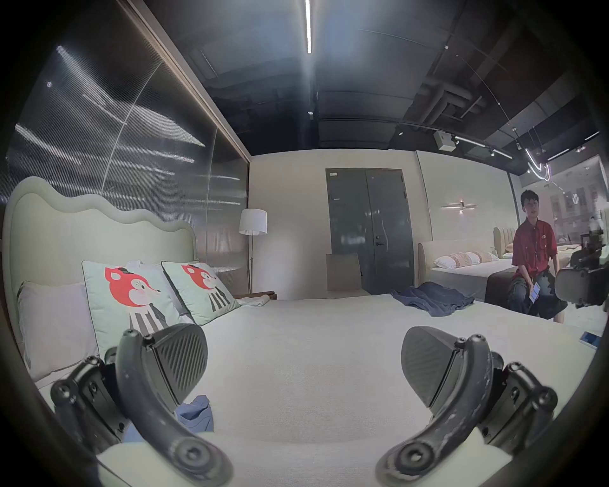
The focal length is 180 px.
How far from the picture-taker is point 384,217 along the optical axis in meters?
2.841

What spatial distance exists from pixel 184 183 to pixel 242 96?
2303mm

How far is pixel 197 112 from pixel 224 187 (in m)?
1.043

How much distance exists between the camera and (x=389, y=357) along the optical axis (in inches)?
16.52

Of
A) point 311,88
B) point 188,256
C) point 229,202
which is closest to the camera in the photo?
point 188,256

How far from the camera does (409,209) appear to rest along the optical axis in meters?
2.817

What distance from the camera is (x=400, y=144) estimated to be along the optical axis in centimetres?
289.9

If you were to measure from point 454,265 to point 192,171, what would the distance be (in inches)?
139.11

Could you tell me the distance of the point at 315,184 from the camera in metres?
2.950

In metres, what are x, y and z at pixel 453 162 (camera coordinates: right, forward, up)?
(3.219, 2.776, 1.759)

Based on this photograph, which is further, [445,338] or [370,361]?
[370,361]

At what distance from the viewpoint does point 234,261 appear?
237.4 cm

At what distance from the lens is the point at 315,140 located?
2.996 metres

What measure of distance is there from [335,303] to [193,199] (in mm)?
1573

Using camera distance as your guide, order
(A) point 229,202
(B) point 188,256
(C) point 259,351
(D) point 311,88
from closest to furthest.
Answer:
1. (C) point 259,351
2. (B) point 188,256
3. (D) point 311,88
4. (A) point 229,202

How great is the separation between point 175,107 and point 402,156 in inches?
141.92

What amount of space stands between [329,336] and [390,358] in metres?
0.263

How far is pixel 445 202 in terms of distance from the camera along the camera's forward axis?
2.739m

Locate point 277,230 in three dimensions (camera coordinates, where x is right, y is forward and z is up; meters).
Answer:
(-0.436, 2.898, 0.216)

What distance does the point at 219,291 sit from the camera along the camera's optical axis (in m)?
0.982

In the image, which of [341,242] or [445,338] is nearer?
[445,338]

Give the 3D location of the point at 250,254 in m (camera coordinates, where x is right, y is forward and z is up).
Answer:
(-0.890, 2.880, -0.177)

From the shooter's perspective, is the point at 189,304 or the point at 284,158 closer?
the point at 189,304
